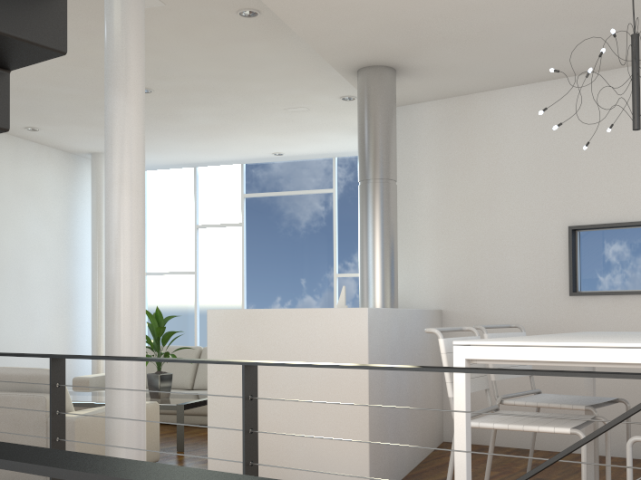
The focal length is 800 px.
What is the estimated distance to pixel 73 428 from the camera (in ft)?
12.2

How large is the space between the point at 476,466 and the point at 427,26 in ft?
7.43

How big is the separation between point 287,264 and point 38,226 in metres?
2.44

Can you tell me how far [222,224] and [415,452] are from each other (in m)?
4.74

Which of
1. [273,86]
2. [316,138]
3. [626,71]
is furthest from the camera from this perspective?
[316,138]

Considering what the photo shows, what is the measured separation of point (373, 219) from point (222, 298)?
427cm

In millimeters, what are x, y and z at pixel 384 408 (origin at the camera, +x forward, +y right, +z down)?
(3603, 292, 767)

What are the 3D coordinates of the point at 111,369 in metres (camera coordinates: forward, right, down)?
(2.93, -0.77, 0.47)

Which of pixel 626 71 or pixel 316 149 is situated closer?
pixel 626 71

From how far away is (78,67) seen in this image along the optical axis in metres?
5.22

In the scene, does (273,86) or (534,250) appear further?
(273,86)

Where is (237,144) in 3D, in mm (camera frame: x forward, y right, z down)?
(7527, -763, -880)

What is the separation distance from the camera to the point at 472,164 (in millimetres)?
5088

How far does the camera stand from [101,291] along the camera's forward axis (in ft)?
25.4

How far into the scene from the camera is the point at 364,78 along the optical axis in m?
4.56

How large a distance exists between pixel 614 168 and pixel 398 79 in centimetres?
134

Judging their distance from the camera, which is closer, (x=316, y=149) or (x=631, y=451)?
(x=631, y=451)

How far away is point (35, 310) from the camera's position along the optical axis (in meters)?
7.25

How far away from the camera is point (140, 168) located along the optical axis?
303 cm

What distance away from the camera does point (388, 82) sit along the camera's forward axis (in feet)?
14.9

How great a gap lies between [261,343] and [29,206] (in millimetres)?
4489

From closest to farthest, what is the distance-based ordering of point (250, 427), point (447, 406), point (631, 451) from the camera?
point (250, 427) < point (631, 451) < point (447, 406)

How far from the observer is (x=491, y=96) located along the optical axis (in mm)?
5052
